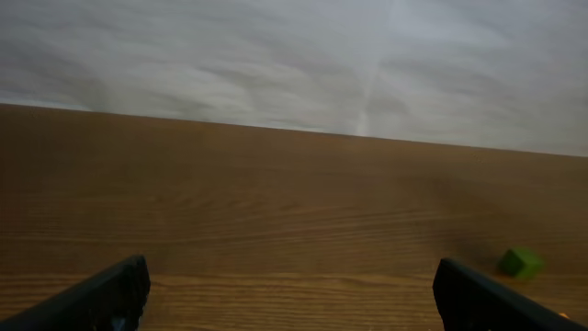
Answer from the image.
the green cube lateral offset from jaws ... 274 millimetres right
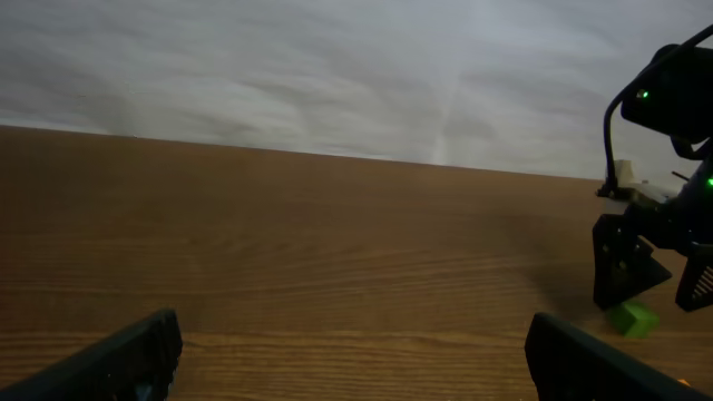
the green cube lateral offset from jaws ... 274 millimetres right
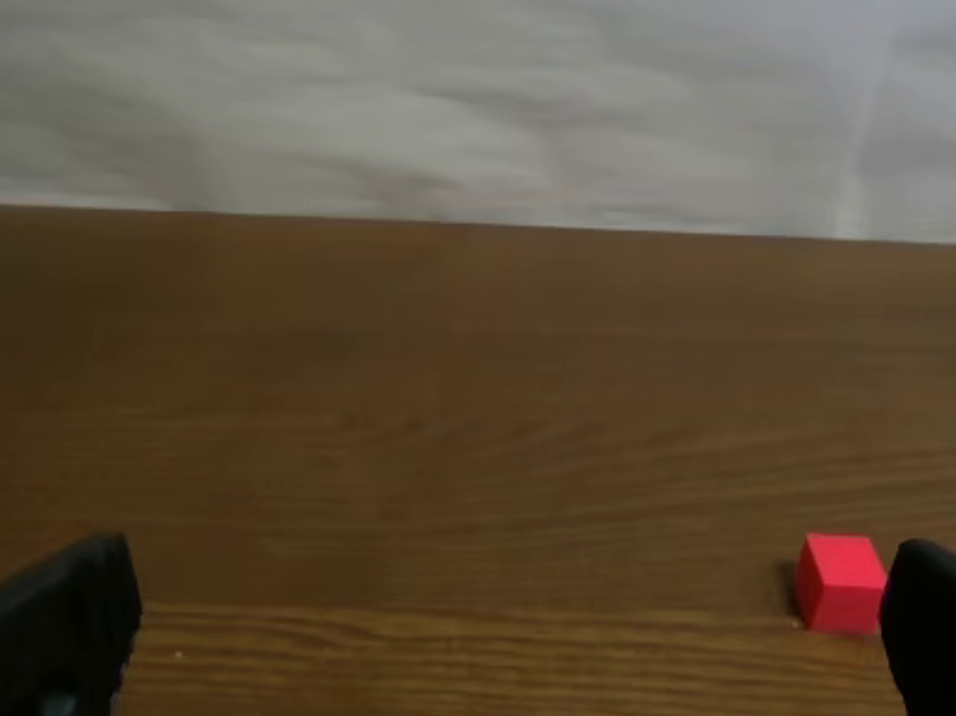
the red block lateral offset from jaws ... 127 millimetres right
